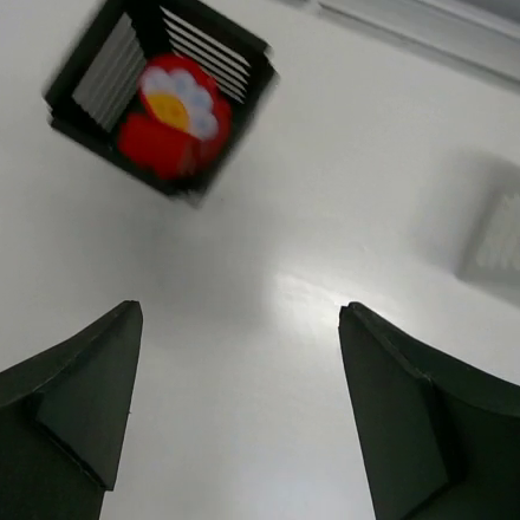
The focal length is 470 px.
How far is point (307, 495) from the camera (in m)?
0.325
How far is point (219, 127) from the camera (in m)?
0.261
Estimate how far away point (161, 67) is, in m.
0.259
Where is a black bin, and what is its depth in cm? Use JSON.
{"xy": [149, 18], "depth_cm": 24.0}
